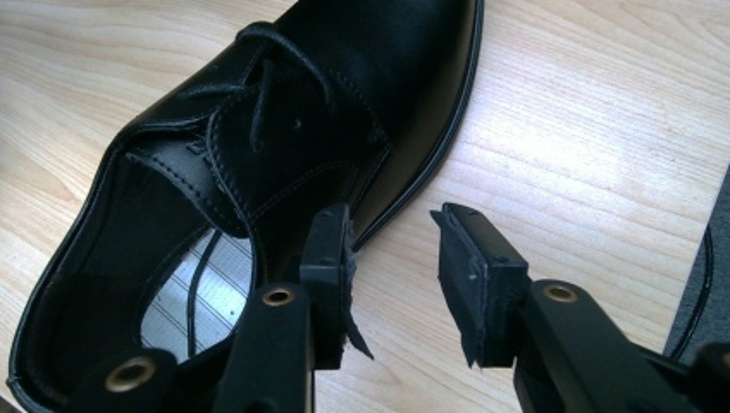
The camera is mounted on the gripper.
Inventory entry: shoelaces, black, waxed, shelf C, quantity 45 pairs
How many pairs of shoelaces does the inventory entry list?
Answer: 45 pairs
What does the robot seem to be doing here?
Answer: It seems to be reaching its open gripper toward a black lace-up shoe.
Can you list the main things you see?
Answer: A black shoe, gripper jaws, a tabletop and a dark cable
Give the 3D distance separating the surface at column 489, row 377 and the upright shoe at column 283, row 110. Measure in m. Leave out the unit.
Answer: 0.154
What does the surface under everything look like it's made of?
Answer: It looks like light-coloured wood or a wood-effect laminate.
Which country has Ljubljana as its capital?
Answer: Ljubljana is the capital of Slovenia.
